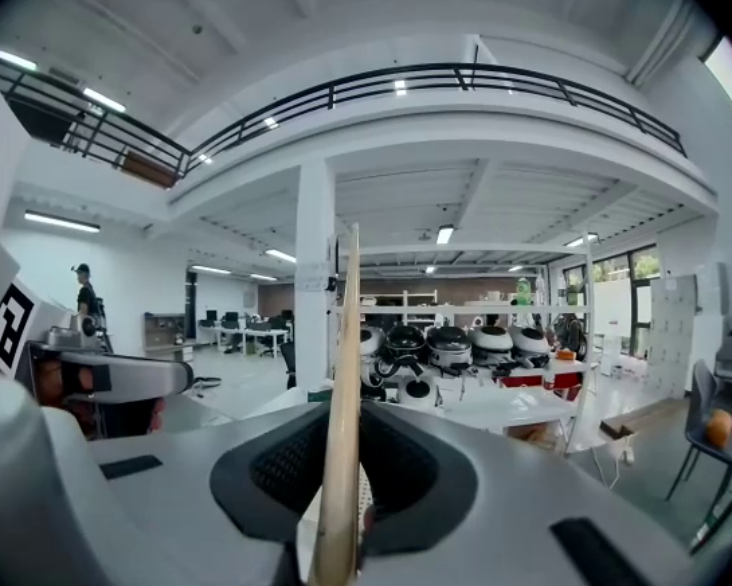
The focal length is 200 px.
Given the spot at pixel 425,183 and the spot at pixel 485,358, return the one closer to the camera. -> The spot at pixel 485,358 is closer to the camera.
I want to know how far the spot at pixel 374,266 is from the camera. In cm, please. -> Somewhere near 204 cm.
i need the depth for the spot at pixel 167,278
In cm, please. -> Its depth is about 264 cm.
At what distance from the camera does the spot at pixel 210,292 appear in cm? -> I'd say 449 cm.
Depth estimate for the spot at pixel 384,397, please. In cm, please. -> About 156 cm.
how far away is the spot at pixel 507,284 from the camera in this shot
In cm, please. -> Somewhere near 481 cm.
